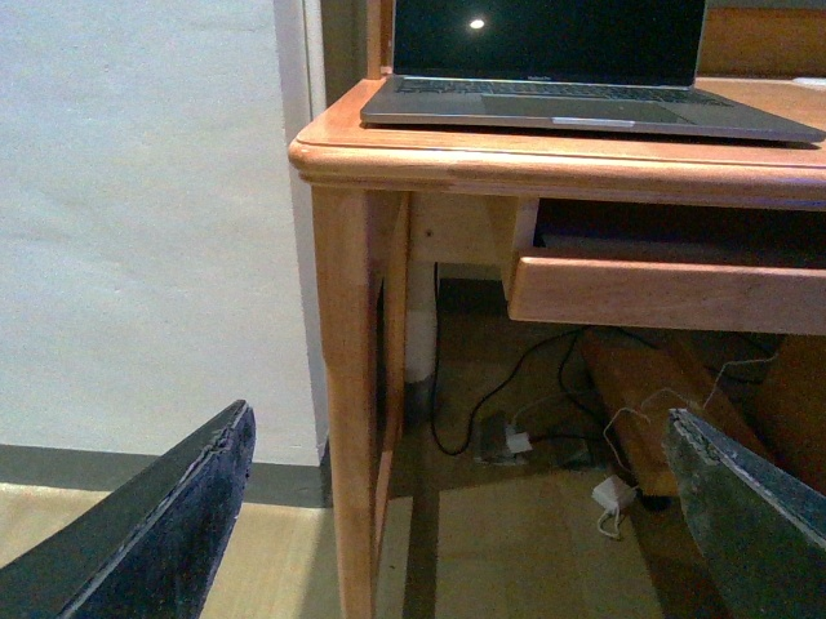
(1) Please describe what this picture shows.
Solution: The picture shows an open laptop on a wooden desk beside a white wall, with cables and a white power adapter on the floor beneath the desk and two dark gripper fingers in the foreground.
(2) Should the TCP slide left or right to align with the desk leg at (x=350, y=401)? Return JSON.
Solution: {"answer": "left"}
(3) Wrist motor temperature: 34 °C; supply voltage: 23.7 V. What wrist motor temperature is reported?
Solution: 34 °C
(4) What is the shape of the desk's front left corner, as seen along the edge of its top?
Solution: Rounded
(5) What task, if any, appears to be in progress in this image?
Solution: No manipulation is evident; the open gripper is simply facing a desk and holding nothing.
